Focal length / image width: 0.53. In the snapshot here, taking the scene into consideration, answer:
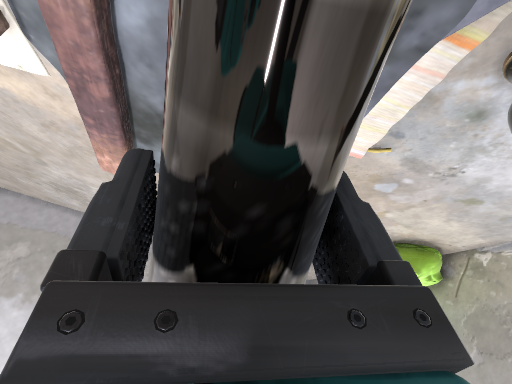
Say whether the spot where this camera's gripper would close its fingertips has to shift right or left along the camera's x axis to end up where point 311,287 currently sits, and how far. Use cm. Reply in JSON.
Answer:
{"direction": "right", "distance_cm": 2.2}

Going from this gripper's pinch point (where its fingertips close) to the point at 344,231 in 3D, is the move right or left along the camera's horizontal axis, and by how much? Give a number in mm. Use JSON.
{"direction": "right", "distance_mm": 42}

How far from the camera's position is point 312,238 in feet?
0.298

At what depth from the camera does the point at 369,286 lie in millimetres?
73

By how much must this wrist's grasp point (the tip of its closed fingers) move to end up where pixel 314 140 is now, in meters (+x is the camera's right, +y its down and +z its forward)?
(0.021, -0.011, -0.069)

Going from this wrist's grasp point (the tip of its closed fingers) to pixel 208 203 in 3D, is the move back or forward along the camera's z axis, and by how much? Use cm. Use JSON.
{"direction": "back", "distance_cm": 5.8}

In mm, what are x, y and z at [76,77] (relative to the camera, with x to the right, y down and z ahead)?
(-121, -77, 188)

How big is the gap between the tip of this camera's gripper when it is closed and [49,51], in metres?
0.190

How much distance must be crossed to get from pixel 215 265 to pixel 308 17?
68mm

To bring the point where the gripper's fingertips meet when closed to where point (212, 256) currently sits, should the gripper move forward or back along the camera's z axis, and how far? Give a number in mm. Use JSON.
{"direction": "back", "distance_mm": 48}

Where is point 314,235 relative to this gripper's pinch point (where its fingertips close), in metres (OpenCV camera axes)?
(0.028, 0.015, -0.040)

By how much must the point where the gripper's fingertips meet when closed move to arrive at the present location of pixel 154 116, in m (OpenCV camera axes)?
(-0.081, -0.066, 0.113)

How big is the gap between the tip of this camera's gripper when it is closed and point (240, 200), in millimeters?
61

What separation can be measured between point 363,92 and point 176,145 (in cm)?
4.6

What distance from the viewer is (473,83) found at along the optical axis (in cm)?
41.4

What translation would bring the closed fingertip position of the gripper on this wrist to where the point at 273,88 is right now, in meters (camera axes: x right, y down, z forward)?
(0.012, -0.019, -0.078)

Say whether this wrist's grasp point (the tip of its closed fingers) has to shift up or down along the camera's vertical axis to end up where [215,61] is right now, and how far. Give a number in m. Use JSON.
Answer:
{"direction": "up", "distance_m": 0.024}

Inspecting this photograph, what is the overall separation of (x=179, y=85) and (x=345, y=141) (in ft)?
0.135

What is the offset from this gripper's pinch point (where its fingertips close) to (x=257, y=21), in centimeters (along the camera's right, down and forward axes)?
(0.9, -2.8, -8.4)

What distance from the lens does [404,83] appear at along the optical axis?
437mm
